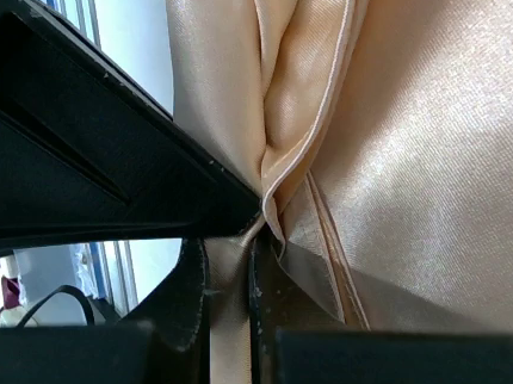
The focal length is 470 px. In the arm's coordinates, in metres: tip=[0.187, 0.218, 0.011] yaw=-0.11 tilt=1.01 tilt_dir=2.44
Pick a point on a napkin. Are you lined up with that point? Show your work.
Napkin: at (481, 130)
Spot straight below the gripper: (259, 234)
Gap right in the image ≈ 0.066 m
Gap up in the image ≈ 0.050 m
Image right, in the arm's axes = (cos(yaw), sin(yaw)) = (cos(-0.11), sin(-0.11)) = (0.994, -0.110)
Image up, in the arm's axes = (-sin(yaw), cos(yaw)) = (0.110, 0.994)
Move = gap right * image right + gap up * image up = 0.066 * (0.994, -0.110) + 0.050 * (0.110, 0.994) = (0.071, 0.042) m
Target = tip + move = (0.187, 0.218) + (0.071, 0.042) = (0.258, 0.260) m
Length of the move = sqrt(0.071^2 + 0.042^2) = 0.082 m
Lined up (within 0.02 m)? 0.082 >= 0.02, so no
